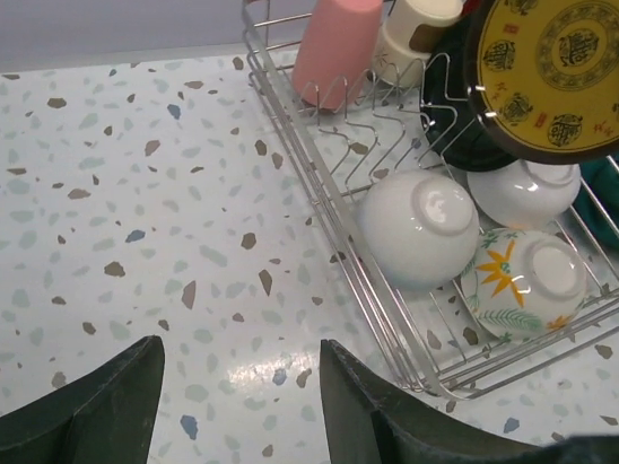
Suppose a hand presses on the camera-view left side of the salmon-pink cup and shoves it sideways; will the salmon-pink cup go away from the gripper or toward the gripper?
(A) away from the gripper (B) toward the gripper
A
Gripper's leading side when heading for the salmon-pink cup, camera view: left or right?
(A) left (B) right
B
